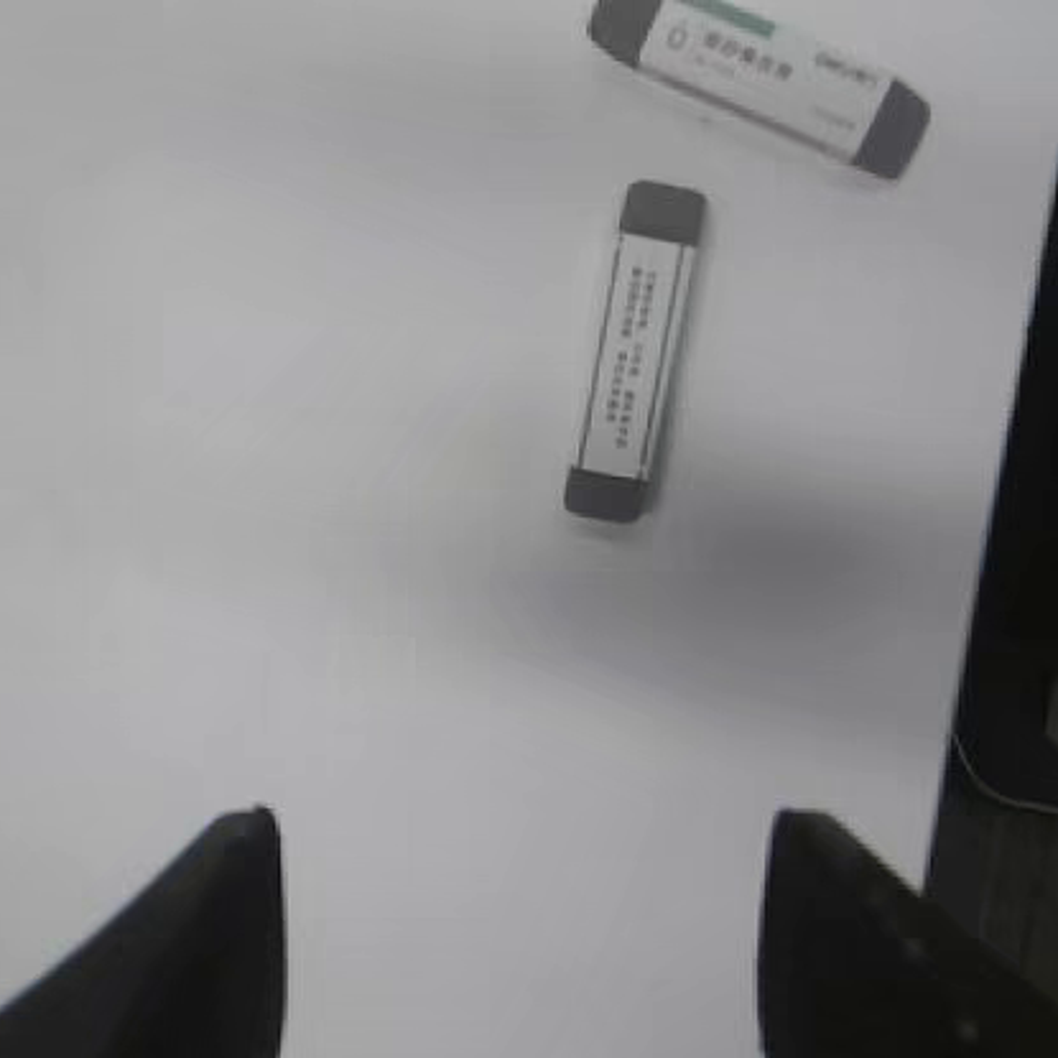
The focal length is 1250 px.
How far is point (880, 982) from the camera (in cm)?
8.8
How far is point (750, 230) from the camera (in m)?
0.246
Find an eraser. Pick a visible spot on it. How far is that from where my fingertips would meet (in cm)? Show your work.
Where the fingertips would meet: pixel (518, 938), depth ≈ 12.0 cm
Eraser: pixel (661, 217), depth ≈ 24.4 cm
Ahead = object depth - fingertip depth = 24.4 - 12.0 = 12.4 cm
Right of the fingertips ≈ 3.1 cm
Down from the fingertips ≈ -10.3 cm
Straight-line distance = √(ahead² + right² + down²) = √(12.4² + 3.1² + (-10.3)²) = 16.4 cm
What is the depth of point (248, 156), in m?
0.255
